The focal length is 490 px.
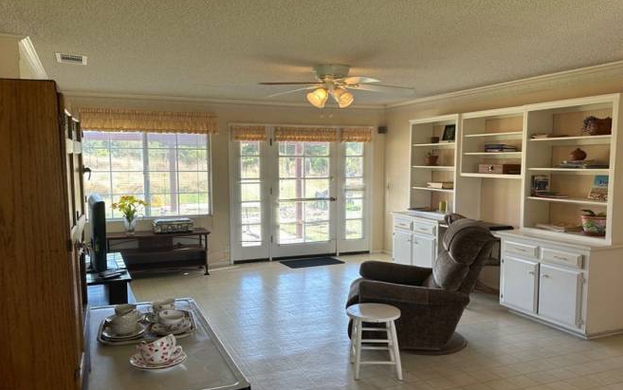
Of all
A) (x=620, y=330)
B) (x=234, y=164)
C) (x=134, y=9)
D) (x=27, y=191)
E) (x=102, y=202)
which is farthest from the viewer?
(x=234, y=164)

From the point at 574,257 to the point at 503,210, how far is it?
156 centimetres

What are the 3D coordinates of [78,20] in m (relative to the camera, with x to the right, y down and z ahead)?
(-1.38, -1.03, 2.93)

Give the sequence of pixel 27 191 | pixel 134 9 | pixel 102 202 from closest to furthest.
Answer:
pixel 27 191 < pixel 134 9 < pixel 102 202

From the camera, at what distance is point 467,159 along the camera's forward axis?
19.1 feet

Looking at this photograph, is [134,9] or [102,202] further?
[102,202]

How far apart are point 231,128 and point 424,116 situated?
2.64m

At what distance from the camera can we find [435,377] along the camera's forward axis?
335cm

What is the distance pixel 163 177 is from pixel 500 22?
4767 mm

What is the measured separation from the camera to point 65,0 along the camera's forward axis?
257 centimetres

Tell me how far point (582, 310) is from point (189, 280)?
4.21m

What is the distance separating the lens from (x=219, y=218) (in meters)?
6.80

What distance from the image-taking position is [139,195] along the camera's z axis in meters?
6.40

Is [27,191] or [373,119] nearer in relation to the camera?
[27,191]

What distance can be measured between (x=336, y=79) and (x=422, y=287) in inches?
73.6

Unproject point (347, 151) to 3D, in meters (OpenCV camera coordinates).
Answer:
(0.55, -0.66, 7.49)

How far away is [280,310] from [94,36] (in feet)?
9.47

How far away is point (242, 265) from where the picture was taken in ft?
22.5

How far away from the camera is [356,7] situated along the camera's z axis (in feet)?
8.73

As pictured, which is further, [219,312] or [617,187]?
[219,312]

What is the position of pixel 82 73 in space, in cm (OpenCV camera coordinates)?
(-219, -116, 474)

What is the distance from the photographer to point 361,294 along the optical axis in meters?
3.63

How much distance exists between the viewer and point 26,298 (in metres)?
1.42
